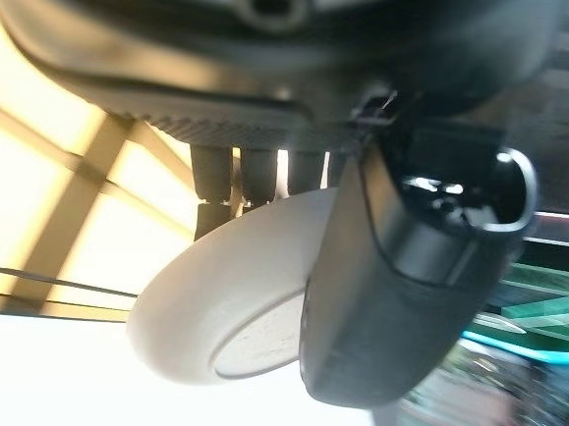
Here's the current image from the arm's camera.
Operator: what is distance between the spot at column 175, row 294 and the spot at column 398, row 339
A: 1.3 inches
B: 2.3 inches
C: 4.1 inches
Robot: B
Operator: For this image, determine the depth of the spot at column 398, row 339.
A: 2.1 inches
B: 1.4 inches
Robot: A
Operator: what is the distance from camera to the spot at column 239, row 354 minus the distance to the spot at column 202, row 133
A: 0.7 inches
B: 1.2 inches
Robot: B
